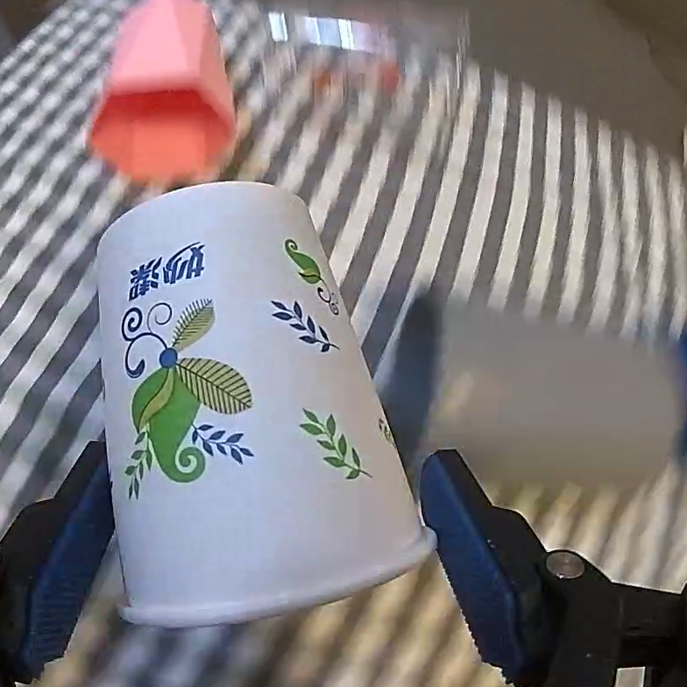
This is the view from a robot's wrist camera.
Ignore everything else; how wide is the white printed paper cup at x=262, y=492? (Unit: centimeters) 5.2
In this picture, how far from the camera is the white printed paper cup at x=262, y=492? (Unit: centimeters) 8.5
